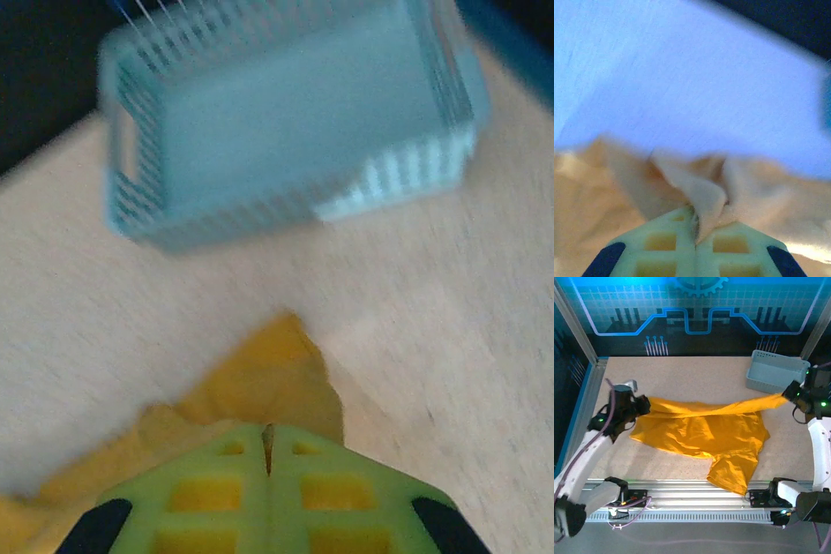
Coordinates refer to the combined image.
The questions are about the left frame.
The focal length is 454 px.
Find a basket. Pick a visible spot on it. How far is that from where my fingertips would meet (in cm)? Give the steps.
Where the fingertips would meet: pixel (270, 449), depth ~ 9.3 cm
Basket: pixel (285, 115), depth ~ 43.7 cm
Ahead = object depth - fingertip depth = 43.7 - 9.3 = 34.4 cm
Right of the fingertips ~ 2.0 cm
Down from the fingertips ~ -19.5 cm
Distance = sqrt(ahead**2 + right**2 + down**2) = sqrt(34.4**2 + 2.0**2 + (-19.5)**2) = 39.6 cm
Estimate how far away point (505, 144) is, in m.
0.36
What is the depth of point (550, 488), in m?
0.29
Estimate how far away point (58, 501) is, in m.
0.39
